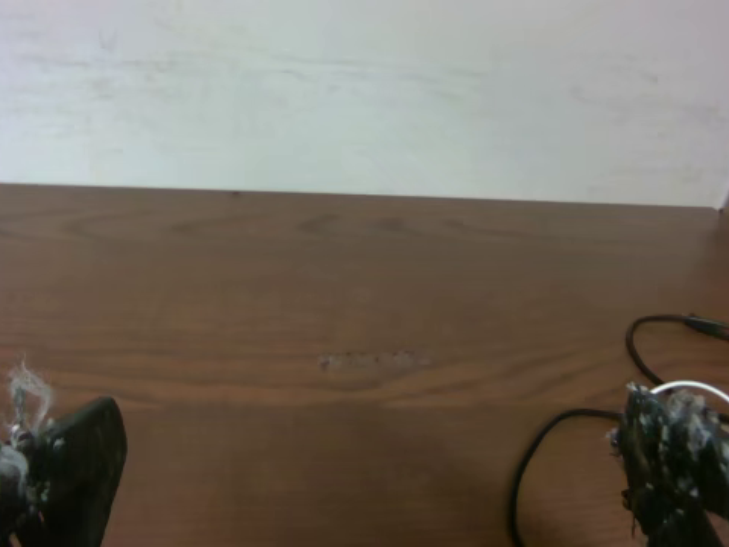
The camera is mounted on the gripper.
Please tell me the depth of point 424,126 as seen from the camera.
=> 578 millimeters.
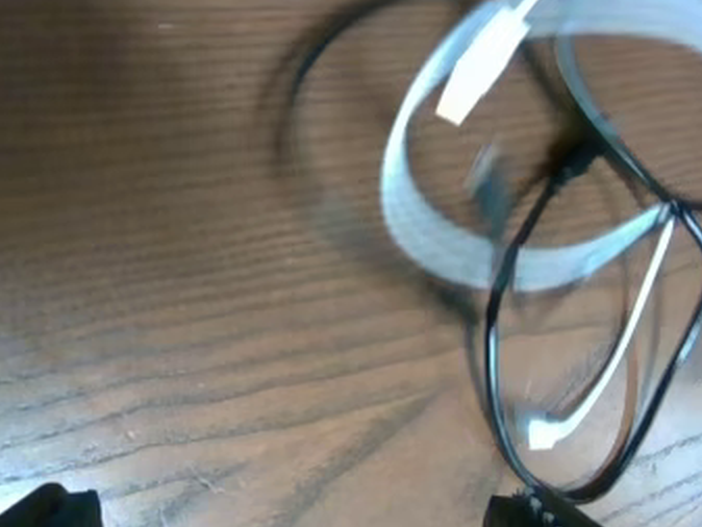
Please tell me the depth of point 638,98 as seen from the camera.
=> 301 millimeters.
